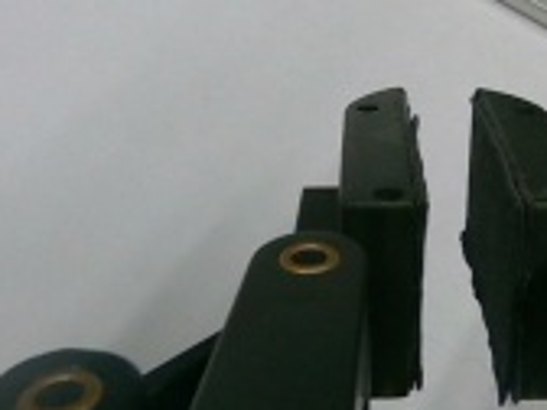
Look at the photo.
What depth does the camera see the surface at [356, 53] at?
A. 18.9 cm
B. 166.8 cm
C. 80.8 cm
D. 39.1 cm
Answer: A
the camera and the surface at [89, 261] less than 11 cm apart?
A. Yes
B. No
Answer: B
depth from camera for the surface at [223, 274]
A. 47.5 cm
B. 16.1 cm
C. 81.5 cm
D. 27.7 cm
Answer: B
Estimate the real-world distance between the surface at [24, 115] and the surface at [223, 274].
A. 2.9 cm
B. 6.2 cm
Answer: B
